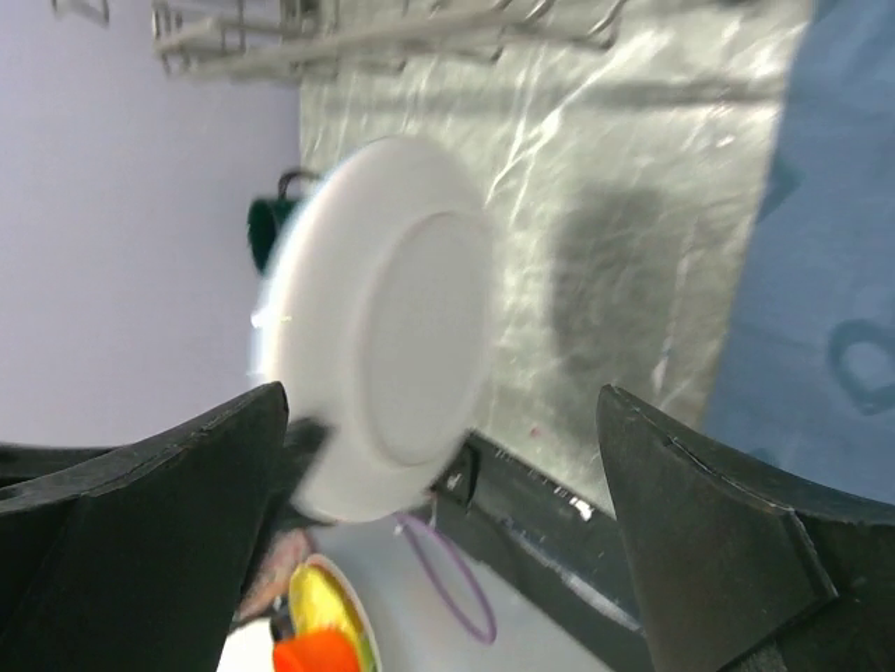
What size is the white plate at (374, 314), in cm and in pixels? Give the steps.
Actual size ~ 17.7 cm
Edges: (367, 519), (377, 141)
Apparent size = sqrt((377 - 367)**2 + (519 - 141)**2) = 378 px
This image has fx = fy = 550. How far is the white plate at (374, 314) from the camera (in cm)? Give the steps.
Depth = focal length * actual size / apparent size = 550 * 17.7 / 378 = 25.8 cm
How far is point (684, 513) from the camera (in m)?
0.091
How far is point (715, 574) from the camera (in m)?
0.080
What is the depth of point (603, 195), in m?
0.355
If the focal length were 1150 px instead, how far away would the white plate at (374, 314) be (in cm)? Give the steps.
Depth = focal length * actual size / apparent size = 1150 * 17.7 / 378 = 53.8 cm
